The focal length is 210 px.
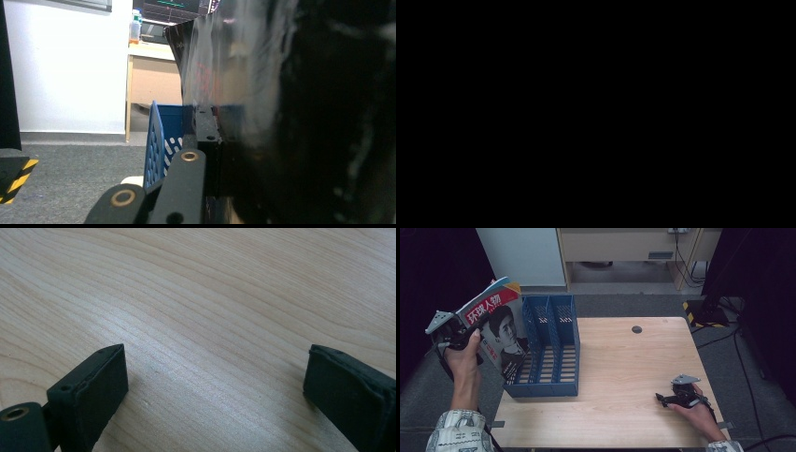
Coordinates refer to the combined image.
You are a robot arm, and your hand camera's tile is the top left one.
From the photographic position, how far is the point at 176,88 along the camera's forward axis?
5.172 ft

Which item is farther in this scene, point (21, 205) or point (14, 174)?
point (14, 174)

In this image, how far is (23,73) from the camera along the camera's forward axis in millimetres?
1252

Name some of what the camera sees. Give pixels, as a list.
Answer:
- glossy cover (303, 116)

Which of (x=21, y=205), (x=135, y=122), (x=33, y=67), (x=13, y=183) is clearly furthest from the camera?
(x=135, y=122)

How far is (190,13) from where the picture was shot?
173.9 centimetres

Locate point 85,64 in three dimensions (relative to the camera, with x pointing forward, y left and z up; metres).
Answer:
(1.318, 0.729, 0.310)

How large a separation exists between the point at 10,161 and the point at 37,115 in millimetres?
319

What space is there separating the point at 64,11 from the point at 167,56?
644 mm

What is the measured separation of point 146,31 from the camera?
1823 mm

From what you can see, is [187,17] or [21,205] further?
[187,17]

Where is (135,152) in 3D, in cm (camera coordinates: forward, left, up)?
(154.3, 47.1, -30.3)

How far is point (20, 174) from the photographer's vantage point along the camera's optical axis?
116.9 cm

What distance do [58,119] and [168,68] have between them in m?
0.852

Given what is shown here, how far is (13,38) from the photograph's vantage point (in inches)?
45.82

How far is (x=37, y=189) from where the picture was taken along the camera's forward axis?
3.635 ft

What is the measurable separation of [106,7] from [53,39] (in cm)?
36.9

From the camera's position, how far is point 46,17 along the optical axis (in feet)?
3.800
